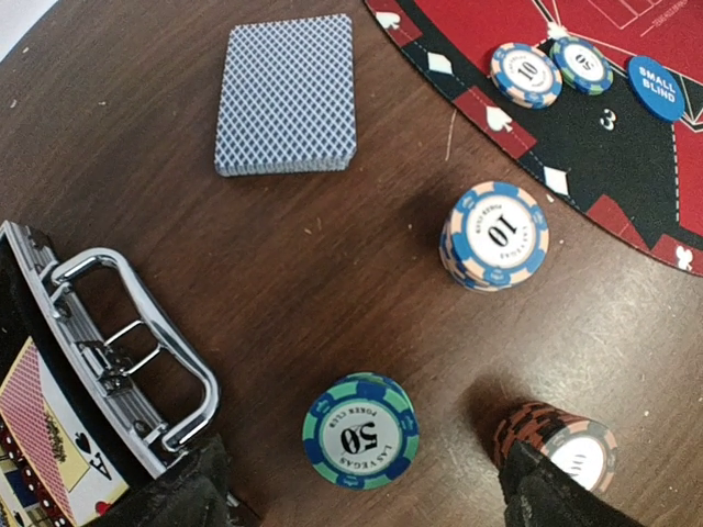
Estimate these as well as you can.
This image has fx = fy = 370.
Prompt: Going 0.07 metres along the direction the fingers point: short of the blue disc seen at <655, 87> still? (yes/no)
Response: yes

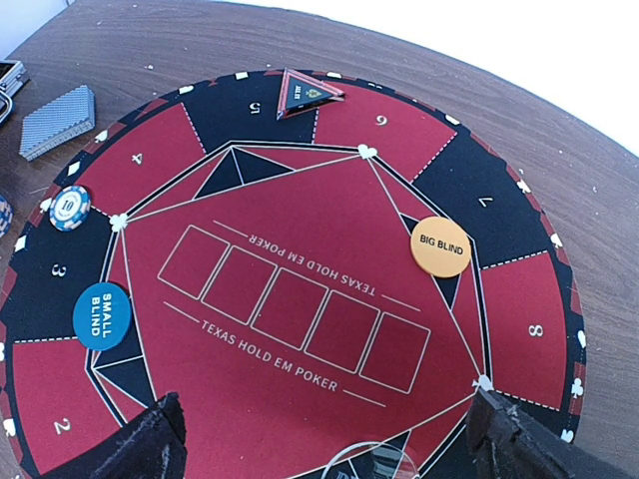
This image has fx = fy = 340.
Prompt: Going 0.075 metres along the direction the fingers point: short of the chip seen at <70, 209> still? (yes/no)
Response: yes

